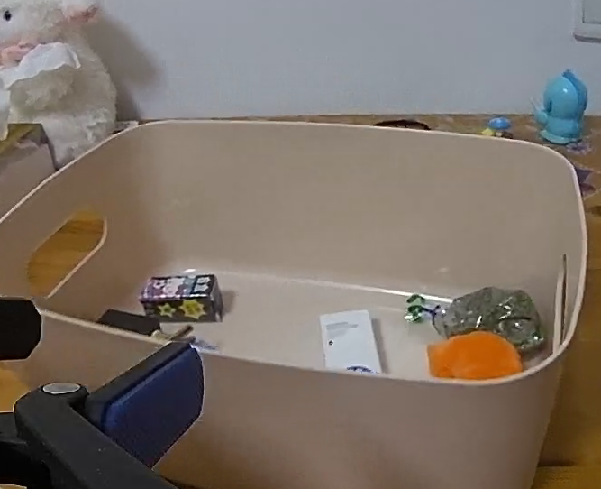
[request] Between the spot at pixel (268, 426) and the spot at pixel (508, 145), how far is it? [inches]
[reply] 8.4 in.
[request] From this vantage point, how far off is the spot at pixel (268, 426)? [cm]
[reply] 26.4 cm.
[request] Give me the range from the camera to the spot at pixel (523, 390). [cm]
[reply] 22.2 cm.
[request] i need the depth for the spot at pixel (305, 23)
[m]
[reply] 0.695 m.
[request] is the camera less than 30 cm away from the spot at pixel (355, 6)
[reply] No.
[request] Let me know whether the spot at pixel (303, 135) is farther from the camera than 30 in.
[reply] No.
